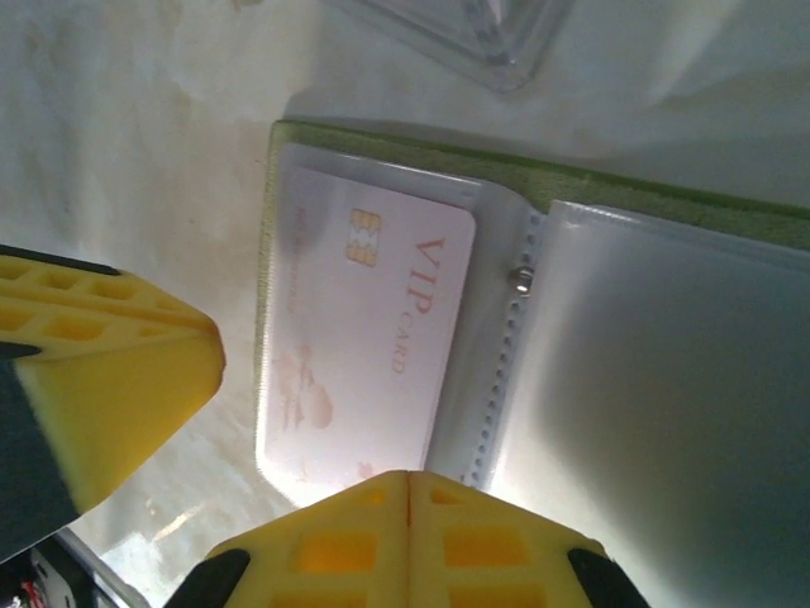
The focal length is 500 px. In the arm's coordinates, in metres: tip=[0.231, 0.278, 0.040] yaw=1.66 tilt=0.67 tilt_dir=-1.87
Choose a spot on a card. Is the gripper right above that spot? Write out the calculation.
Card: pixel (370, 260)
Where the gripper would land: (470, 448)
Gap right in the picture ≈ -0.021 m
Gap up in the picture ≈ 0.041 m
Picture right, in the arm's axes = (cos(yaw), sin(yaw)) = (cos(1.66), sin(1.66)) = (-0.089, 0.996)
Picture up, in the arm's axes = (-sin(yaw), cos(yaw)) = (-0.996, -0.089)
Move = gap right · picture right + gap up · picture up = -0.021 · (-0.089, 0.996) + 0.041 · (-0.996, -0.089) = (-0.039, -0.025) m
Goal = tip + move = (0.231, 0.278) + (-0.039, -0.025) = (0.192, 0.253) m
Length of the move = √((-0.039)² + (-0.025)²) = 0.046 m
Lined up (within 0.02 m)? 0.046 ≥ 0.02, so no
